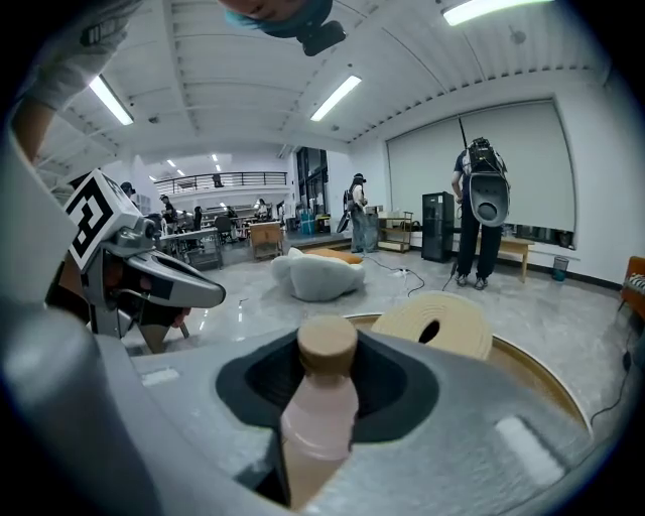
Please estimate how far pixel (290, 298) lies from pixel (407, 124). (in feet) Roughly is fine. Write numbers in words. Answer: fourteen feet
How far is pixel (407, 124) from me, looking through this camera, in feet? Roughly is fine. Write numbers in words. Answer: eight feet
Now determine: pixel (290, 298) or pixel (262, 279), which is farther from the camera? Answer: pixel (262, 279)
